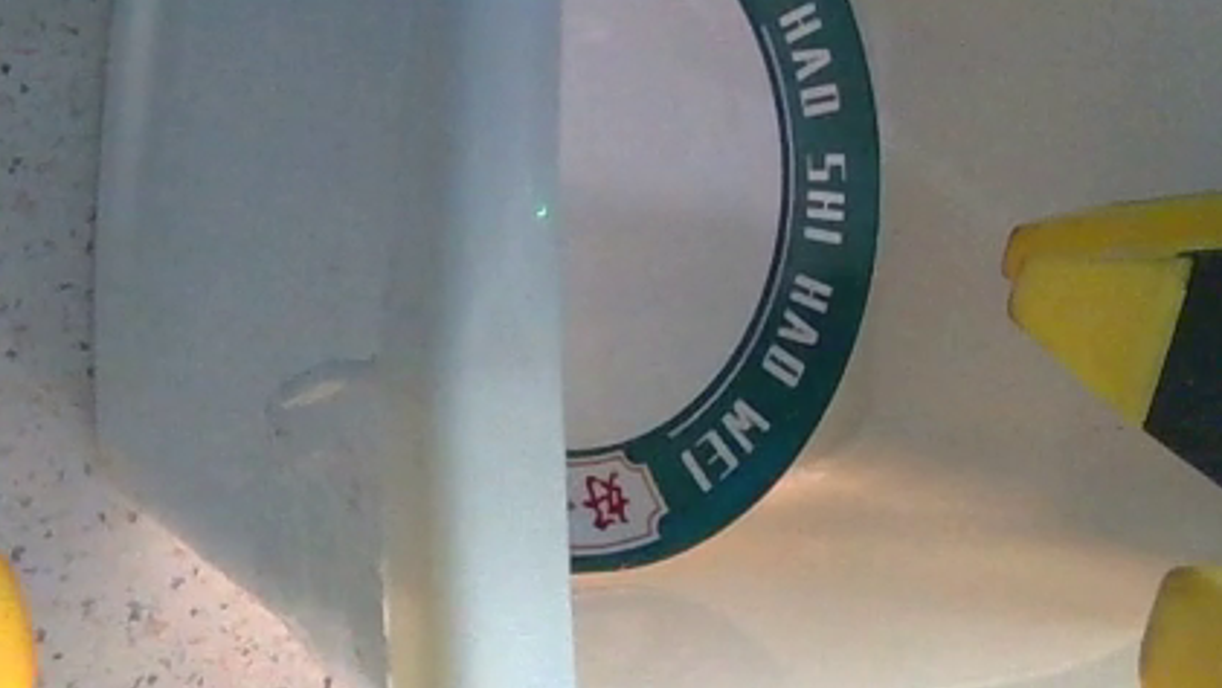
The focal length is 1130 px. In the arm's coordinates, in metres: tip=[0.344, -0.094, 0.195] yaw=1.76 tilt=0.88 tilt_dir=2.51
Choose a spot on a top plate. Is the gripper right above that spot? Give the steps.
Top plate: at (727, 158)
Going straight down, the gripper lands at: (541, 612)
Error right in the picture ~ 0.165 m
Error up in the picture ~ 0.065 m
Picture right, in the arm's axes = (cos(yaw), sin(yaw)) = (cos(1.76), sin(1.76)) = (-0.188, 0.982)
Picture up, in the arm's axes = (-sin(yaw), cos(yaw)) = (-0.982, -0.188)
Move = error right * picture right + error up * picture up = 0.165 * (-0.188, 0.982) + 0.065 * (-0.982, -0.188) = (-0.095, 0.150) m
Target = tip + move = (0.344, -0.094) + (-0.095, 0.150) = (0.249, 0.056) m
Distance to move = sqrt((-0.095)**2 + 0.150**2) = 0.178 m
Lined up (within 0.02 m)? 0.178 >= 0.02, so no
